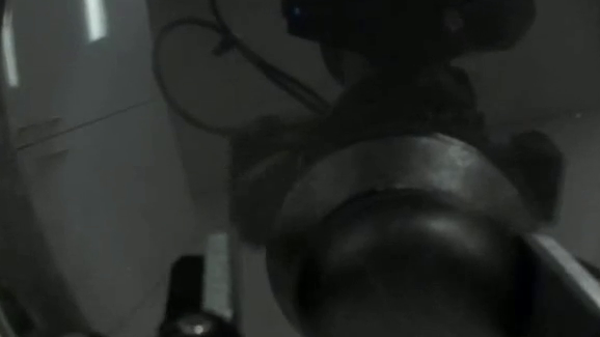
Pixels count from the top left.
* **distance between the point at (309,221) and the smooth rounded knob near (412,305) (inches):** 1.1
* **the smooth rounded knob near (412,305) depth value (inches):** 6.2
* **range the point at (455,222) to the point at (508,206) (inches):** 0.6
